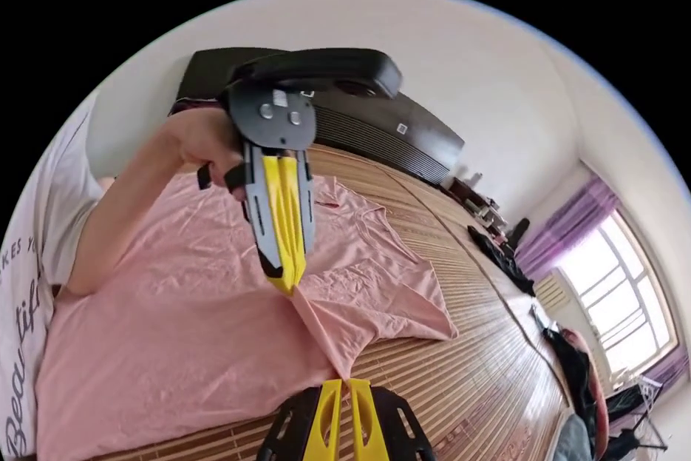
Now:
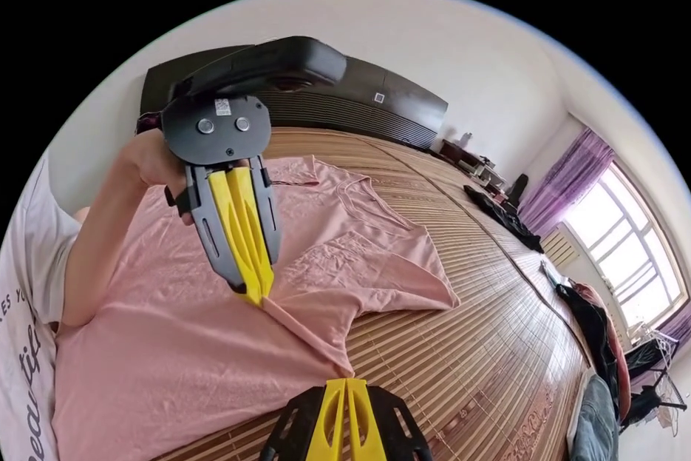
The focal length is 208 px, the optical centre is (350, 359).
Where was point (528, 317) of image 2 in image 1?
[514, 356]
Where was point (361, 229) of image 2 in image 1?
[376, 257]
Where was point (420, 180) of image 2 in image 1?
[429, 217]
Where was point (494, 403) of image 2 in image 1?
[478, 431]
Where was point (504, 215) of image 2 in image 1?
[502, 258]
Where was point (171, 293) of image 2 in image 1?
[186, 283]
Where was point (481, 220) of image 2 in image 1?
[480, 260]
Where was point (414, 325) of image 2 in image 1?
[415, 351]
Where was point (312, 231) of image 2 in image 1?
[331, 254]
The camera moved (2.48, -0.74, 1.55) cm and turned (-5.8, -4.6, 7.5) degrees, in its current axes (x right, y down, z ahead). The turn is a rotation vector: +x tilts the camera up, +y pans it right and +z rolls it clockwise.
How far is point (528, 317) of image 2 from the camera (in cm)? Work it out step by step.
In image 1: (514, 356)
Lens distortion: too large to triangulate
Depth ≈ 38.1 cm
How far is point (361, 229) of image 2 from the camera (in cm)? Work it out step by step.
In image 1: (376, 257)
Lens distortion: too large to triangulate
Depth ≈ 31.7 cm
